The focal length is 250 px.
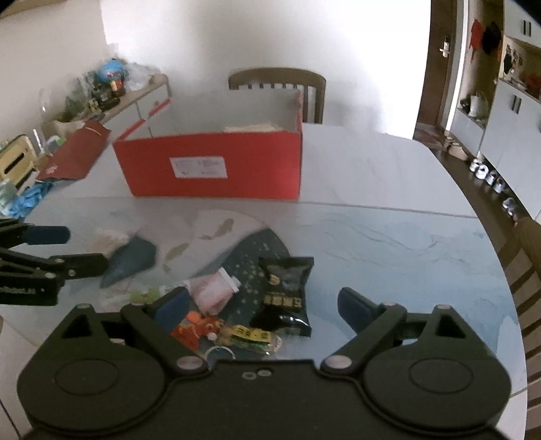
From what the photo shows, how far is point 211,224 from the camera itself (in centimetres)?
33.4

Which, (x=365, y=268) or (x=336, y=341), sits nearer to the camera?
(x=336, y=341)

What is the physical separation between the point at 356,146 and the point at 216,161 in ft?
0.99

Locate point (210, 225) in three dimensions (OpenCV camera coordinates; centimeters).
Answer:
(-7.5, -0.8, 33.3)

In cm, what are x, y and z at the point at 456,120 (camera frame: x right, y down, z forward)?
(210.7, -122.1, 197.1)

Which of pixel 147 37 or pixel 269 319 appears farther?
pixel 147 37

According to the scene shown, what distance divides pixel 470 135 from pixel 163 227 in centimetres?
284.1

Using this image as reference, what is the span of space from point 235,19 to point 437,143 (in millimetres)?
2262

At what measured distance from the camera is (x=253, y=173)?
1.083 ft

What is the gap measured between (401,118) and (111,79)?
147.4 cm

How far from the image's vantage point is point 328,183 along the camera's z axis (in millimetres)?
386

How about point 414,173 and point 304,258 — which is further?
point 414,173

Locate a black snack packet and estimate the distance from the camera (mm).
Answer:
[287,288], 226 mm

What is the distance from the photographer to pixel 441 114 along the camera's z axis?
2.19 m

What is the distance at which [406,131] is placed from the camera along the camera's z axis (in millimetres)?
1105

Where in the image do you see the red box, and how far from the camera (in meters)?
[216,166], 0.328 meters

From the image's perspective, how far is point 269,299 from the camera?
0.725ft

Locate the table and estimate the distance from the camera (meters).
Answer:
[388,237], 0.302 meters

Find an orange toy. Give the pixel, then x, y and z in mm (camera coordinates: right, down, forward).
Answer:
[196,330], at (-66, 94, 220)

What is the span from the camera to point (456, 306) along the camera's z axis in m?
0.22

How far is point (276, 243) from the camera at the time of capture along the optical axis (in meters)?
0.30
